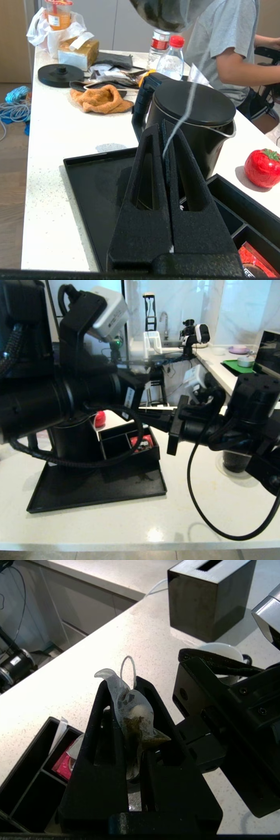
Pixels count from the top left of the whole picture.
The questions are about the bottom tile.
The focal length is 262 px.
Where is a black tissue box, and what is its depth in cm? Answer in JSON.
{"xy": [209, 591], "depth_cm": 51.4}
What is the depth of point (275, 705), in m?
0.153
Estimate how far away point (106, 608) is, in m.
1.036
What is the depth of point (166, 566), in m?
0.872
